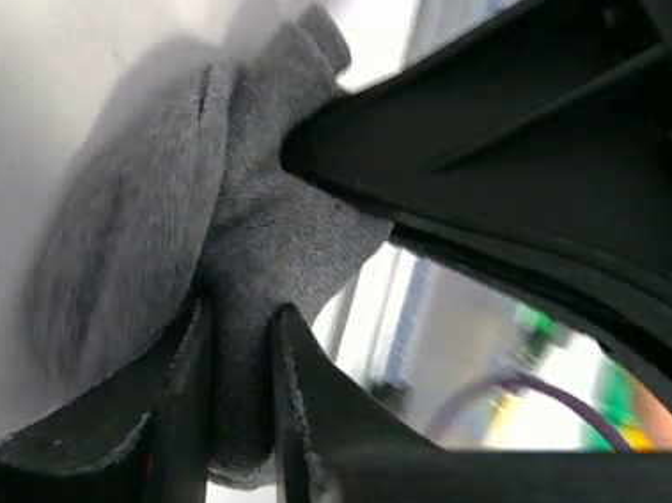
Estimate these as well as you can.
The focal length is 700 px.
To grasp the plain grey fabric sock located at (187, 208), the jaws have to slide left.
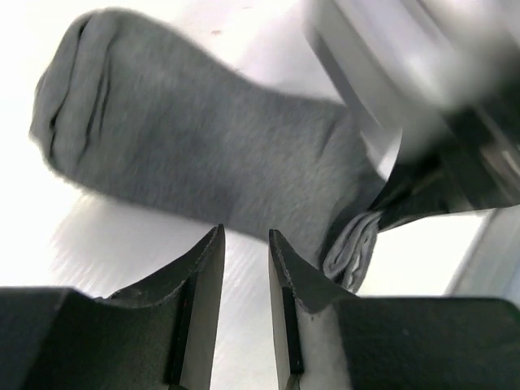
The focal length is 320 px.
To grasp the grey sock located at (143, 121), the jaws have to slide left.
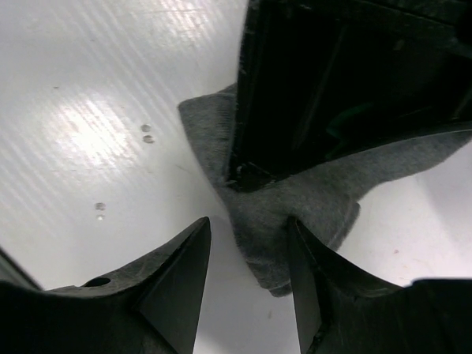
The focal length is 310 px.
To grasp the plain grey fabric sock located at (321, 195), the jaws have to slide right.
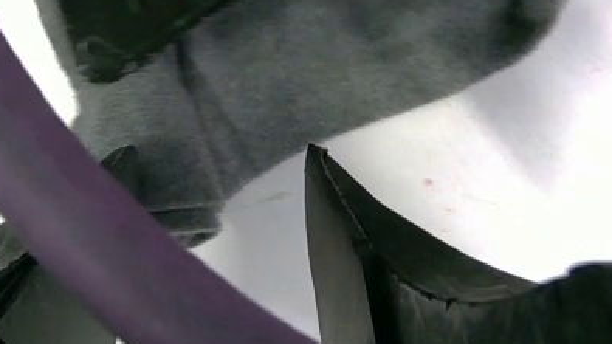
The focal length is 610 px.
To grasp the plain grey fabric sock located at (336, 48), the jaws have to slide right.
